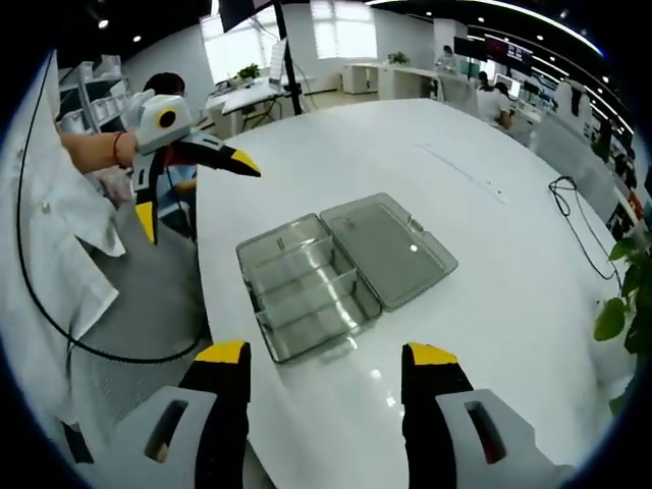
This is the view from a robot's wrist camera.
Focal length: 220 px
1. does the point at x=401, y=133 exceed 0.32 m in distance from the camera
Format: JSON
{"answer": true}
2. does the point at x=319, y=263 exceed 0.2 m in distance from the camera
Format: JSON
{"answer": true}
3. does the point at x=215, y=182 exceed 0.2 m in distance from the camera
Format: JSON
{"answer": true}
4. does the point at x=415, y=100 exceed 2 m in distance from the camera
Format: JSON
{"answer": false}
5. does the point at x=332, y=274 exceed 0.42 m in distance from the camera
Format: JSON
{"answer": false}
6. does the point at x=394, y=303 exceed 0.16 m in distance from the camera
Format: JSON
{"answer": true}
